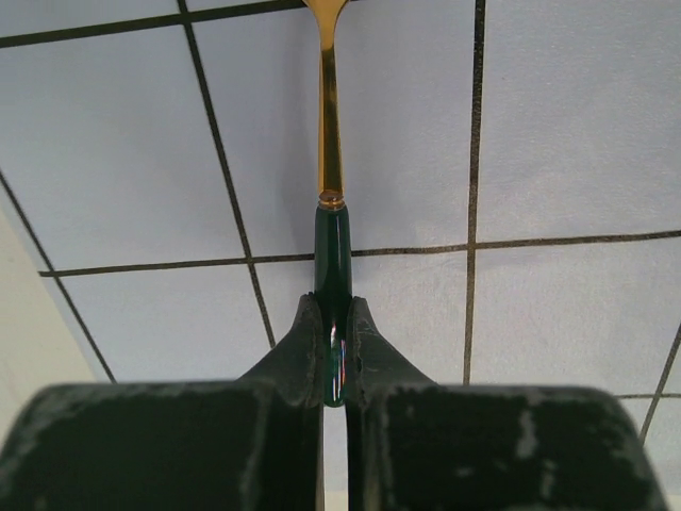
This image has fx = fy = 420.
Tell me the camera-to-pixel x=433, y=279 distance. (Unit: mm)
approximately 158 millimeters
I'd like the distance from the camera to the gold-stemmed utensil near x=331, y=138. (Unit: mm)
approximately 121 millimeters
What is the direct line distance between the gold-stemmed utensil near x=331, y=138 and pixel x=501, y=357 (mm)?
approximately 118 millimeters
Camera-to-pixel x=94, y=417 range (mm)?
approximately 32 millimeters
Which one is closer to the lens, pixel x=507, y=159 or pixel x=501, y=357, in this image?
pixel x=507, y=159
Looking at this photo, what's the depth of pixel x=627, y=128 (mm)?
approximately 125 millimeters
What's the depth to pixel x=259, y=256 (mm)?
approximately 158 millimeters
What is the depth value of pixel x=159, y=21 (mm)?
approximately 120 millimeters
